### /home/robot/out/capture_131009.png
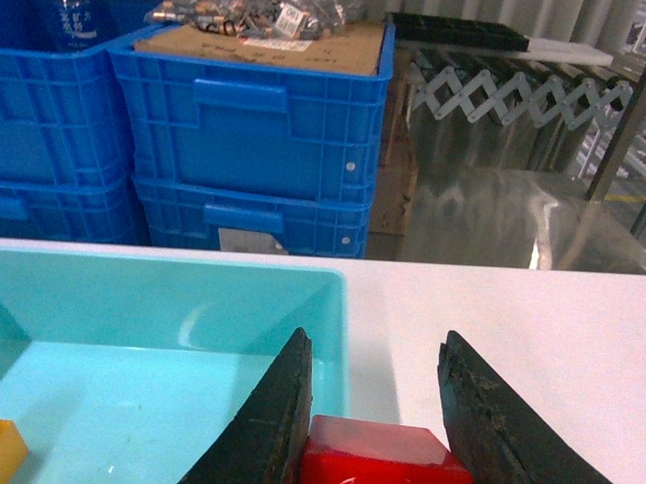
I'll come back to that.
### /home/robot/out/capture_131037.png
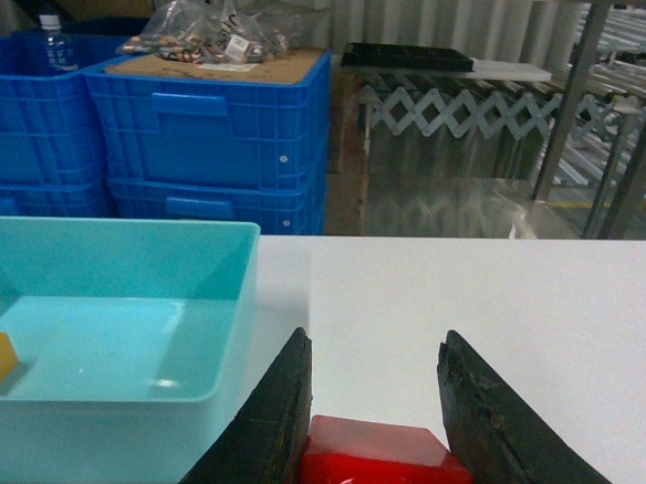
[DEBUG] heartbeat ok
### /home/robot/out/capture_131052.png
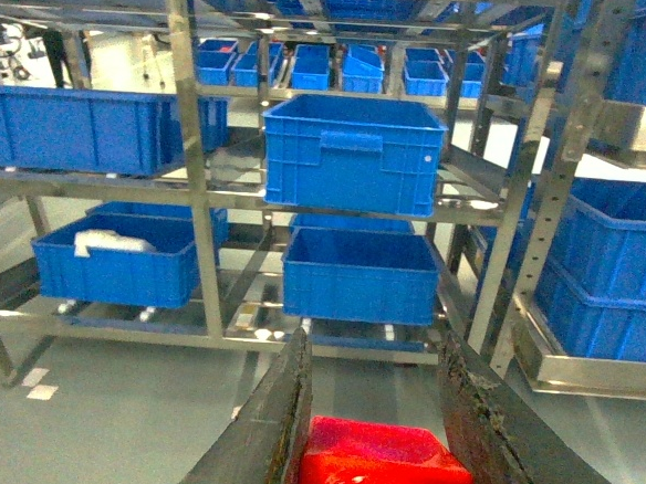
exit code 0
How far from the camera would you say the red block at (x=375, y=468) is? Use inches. 3.0
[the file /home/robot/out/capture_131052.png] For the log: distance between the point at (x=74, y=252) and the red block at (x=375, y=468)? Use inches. 51.7
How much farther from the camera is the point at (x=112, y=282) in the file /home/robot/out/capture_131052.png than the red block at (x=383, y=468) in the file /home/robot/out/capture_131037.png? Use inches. 45.5
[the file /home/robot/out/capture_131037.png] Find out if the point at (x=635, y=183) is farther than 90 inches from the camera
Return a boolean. false
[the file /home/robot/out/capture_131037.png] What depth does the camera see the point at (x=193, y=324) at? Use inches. 18.7
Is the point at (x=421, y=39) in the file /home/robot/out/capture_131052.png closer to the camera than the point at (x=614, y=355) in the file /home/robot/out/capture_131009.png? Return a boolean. false
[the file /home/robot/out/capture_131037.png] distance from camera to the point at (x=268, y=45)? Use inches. 32.8
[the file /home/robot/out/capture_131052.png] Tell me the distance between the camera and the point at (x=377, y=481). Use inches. 2.9
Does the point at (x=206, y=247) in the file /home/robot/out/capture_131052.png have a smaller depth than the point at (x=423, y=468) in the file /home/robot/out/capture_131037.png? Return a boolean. false
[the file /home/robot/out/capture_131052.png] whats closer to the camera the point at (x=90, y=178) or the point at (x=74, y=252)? point at (x=90, y=178)
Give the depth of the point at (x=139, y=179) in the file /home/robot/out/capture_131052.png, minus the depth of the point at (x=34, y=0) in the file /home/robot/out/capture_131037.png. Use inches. -12.9
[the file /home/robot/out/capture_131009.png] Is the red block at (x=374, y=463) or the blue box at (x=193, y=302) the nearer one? red block
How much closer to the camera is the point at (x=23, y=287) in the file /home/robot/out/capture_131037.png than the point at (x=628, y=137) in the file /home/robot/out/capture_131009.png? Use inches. 26.2
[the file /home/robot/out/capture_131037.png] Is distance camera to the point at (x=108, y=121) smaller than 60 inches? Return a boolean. true
